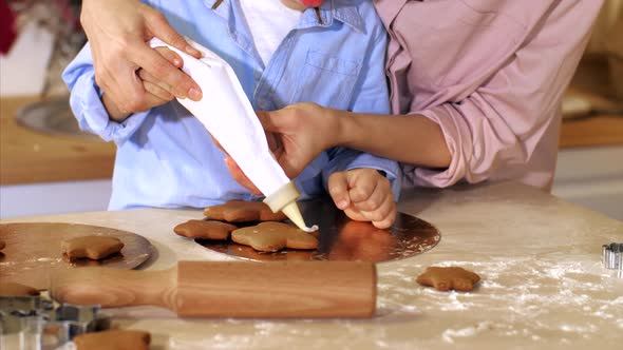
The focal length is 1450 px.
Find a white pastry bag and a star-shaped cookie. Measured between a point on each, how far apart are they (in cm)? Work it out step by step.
White pastry bag: at (238, 127), depth ≈ 154.9 cm
Star-shaped cookie: at (274, 237), depth ≈ 155.0 cm
Offset across the image ≈ 12.5 cm
Depth offset = 155.0 − 154.9 = 0.1 cm
Straight-line distance = √(offset across the image² + depth offset²) = √(12.5² + 0.1²) = 12.5 cm
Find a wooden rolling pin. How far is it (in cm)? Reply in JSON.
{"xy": [227, 290], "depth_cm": 135.1}
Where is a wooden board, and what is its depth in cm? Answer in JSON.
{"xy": [345, 238], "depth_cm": 161.6}
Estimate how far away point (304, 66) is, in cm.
175.3
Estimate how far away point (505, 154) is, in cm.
183.2
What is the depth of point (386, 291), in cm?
144.9
